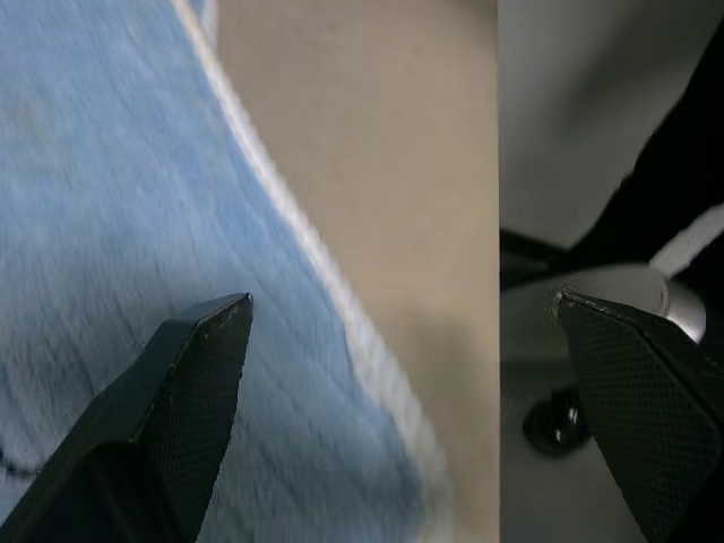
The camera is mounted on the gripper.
From where the picture was taken, the towel @ (x=113, y=226) is about 0.129 metres away.
From where the picture was taken, the point at (x=49, y=145) is about 0.138 metres away.
From where the picture was taken, the point at (x=645, y=318) is about 0.078 metres away.
From where the picture was taken, the point at (x=395, y=80) is about 0.226 metres away.
From where the picture was taken, the point at (x=88, y=353) is about 0.109 metres away.
From where the picture was taken, the point at (x=17, y=243) is about 0.115 metres away.
The vector from the point at (x=397, y=471) to the towel @ (x=113, y=226) has a length of 0.105 metres.
